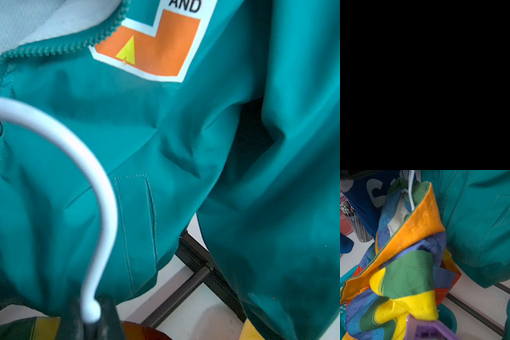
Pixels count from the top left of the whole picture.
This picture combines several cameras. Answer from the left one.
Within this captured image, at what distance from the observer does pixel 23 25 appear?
0.133m

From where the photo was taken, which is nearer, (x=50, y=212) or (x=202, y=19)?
(x=202, y=19)

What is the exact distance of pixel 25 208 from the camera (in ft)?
0.568

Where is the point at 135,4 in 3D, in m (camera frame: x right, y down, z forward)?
(-0.016, -0.073, 0.132)

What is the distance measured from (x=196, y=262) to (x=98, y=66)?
0.498 m

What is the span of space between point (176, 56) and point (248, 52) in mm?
42

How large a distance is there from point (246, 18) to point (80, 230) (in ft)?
0.486

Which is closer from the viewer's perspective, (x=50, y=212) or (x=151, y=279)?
(x=50, y=212)

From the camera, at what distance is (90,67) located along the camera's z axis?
0.142 metres

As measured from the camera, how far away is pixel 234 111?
0.595ft

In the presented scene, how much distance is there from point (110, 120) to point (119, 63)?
0.033m

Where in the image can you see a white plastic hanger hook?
(35, 119)

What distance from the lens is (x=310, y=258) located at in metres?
0.213

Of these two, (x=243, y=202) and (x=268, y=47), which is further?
(x=243, y=202)

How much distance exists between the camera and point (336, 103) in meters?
0.175

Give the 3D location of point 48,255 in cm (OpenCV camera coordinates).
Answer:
(-8.2, 5.6, 18.6)

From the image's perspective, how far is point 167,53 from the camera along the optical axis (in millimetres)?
139

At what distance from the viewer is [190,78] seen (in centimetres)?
16.4
